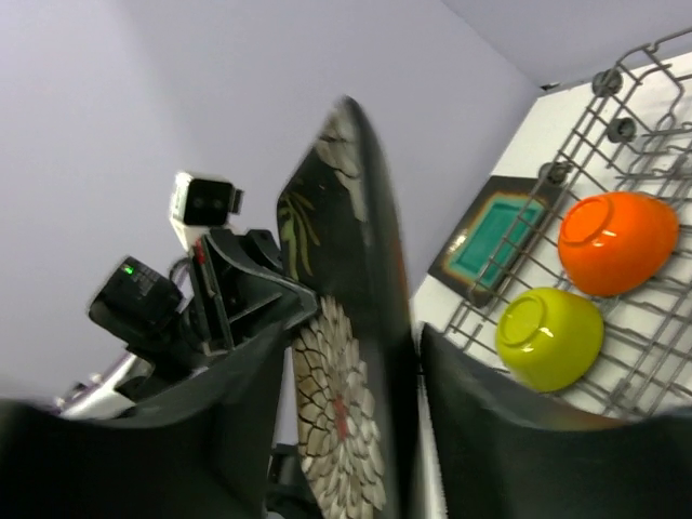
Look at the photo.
Q: Which one's further back, the spot at pixel (x=593, y=298) or the spot at pixel (x=368, y=85)?
A: the spot at pixel (x=368, y=85)
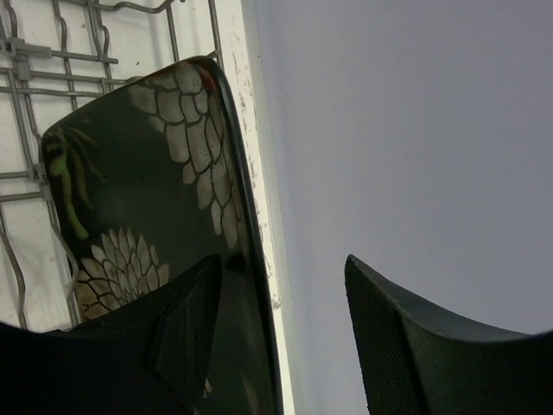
Q: Which one's further back, the spot at pixel (x=356, y=84) or the spot at pixel (x=296, y=344)?
A: the spot at pixel (x=296, y=344)
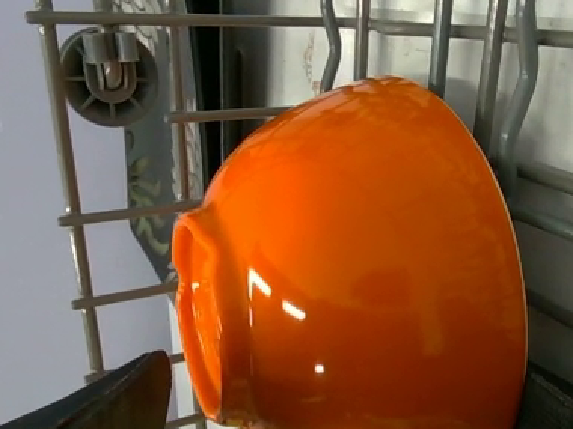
Q: Which one's further back, the spot at pixel (x=520, y=100) or the spot at pixel (x=91, y=134)?
A: the spot at pixel (x=91, y=134)
